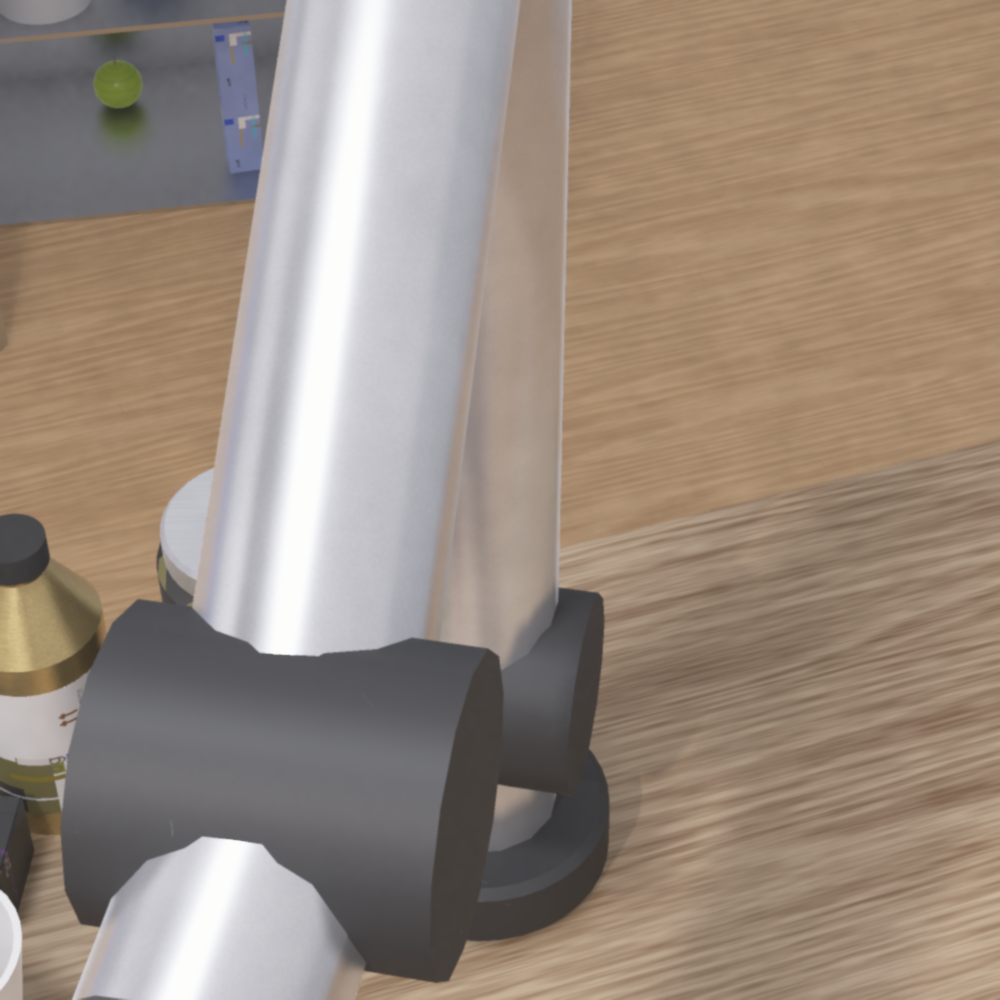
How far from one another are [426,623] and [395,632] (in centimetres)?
1.3

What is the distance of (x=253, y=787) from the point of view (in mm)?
582

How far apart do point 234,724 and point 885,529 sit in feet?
2.288

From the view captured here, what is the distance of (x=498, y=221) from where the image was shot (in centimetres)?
84.8

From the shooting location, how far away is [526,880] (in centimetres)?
103.1

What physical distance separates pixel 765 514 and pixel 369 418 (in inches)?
25.48

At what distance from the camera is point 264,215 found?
25.56 inches

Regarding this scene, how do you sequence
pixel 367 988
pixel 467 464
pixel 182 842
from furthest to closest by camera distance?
pixel 367 988, pixel 467 464, pixel 182 842

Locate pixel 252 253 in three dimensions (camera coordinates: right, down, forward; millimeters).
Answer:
(-66, -65, 649)

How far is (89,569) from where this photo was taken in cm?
254.4

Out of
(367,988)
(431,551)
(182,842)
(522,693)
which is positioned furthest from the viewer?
(367,988)

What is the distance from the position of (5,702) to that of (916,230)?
207.5cm

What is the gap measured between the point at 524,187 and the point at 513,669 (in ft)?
0.711

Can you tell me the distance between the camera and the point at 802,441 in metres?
2.670

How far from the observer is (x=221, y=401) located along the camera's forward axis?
107.77 inches

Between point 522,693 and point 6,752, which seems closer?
point 522,693

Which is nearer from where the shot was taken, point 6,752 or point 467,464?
point 467,464

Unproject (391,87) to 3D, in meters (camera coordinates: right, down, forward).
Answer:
(-0.029, -0.108, 0.644)

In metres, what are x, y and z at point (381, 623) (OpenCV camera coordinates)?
(-0.029, 0.031, 0.608)

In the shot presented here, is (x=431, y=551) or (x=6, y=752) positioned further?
(x=6, y=752)

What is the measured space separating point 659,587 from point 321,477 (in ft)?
1.995

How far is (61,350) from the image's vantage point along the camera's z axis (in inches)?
110.58

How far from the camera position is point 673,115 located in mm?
3134
